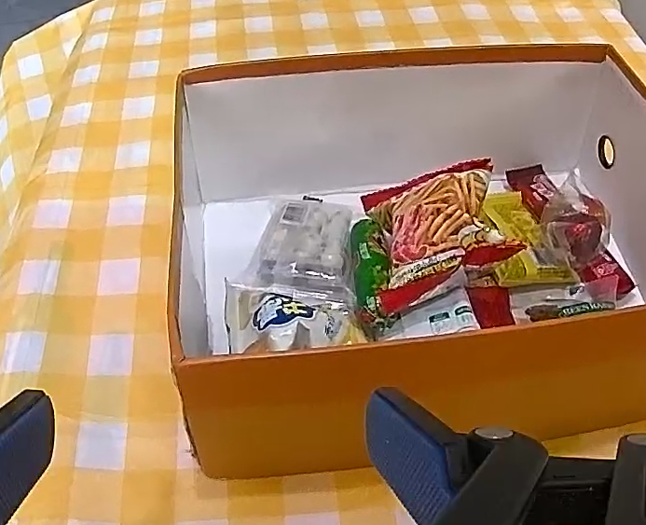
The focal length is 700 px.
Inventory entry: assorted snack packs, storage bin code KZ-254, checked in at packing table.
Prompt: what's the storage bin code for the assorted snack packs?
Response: Bin code KZ-254

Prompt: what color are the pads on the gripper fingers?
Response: The gripper finger pads are dark blue.

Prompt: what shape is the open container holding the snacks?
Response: It's rectangular.

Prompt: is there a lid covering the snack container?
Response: No, the top is open.

Prompt: Out of point (265, 365) and point (347, 234), which is closer in?
Response: point (265, 365)

Prompt: Check: the yellow checked tablecloth located at (95, 190) nearer than 60 centimetres to camera?
Response: yes

